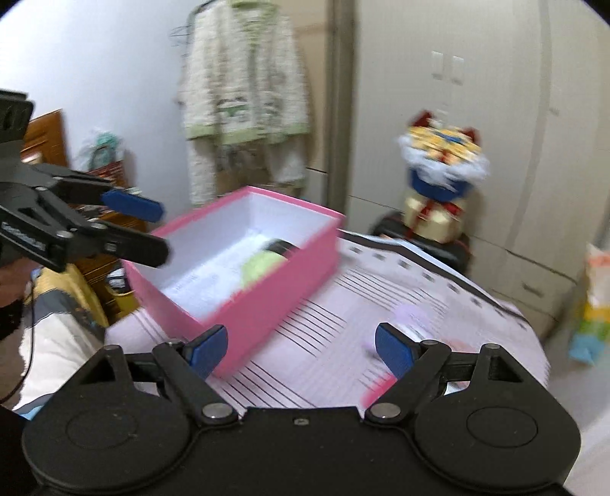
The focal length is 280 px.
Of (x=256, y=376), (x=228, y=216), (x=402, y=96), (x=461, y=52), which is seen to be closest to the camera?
(x=256, y=376)

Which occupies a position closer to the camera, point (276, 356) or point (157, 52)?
point (276, 356)

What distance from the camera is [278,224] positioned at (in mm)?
540

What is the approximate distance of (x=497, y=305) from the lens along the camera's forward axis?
1.529ft

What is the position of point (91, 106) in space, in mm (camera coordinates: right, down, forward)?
(-1064, -803, 981)

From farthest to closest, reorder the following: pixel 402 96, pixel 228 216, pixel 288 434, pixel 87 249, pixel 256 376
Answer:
pixel 402 96 → pixel 228 216 → pixel 256 376 → pixel 87 249 → pixel 288 434

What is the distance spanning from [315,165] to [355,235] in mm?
842

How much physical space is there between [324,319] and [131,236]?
318 mm

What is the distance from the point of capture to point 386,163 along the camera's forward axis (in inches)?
40.52

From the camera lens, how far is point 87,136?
3.407 ft

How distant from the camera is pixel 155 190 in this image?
1.496 metres

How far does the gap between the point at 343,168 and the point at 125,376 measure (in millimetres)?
1359

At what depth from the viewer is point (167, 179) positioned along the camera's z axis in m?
1.527

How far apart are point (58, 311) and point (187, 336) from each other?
76.8cm

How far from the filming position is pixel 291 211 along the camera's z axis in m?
0.504

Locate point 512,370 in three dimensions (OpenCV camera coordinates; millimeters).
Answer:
(65, 33, 65)

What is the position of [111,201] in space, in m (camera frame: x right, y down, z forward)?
(-0.160, -0.053, 0.197)

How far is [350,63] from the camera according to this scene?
1031mm

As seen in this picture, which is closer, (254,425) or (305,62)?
(254,425)

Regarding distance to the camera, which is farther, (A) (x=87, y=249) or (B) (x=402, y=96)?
(B) (x=402, y=96)

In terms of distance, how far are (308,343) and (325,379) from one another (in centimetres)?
6.0

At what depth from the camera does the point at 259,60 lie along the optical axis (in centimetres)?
93.7

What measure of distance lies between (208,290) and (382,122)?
894 mm
